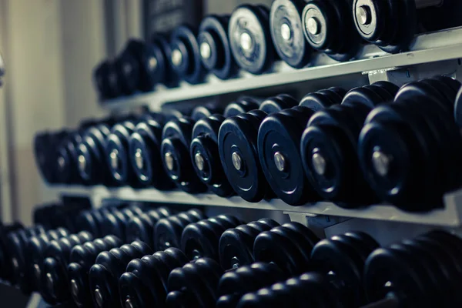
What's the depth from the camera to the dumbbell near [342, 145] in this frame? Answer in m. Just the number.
1.614
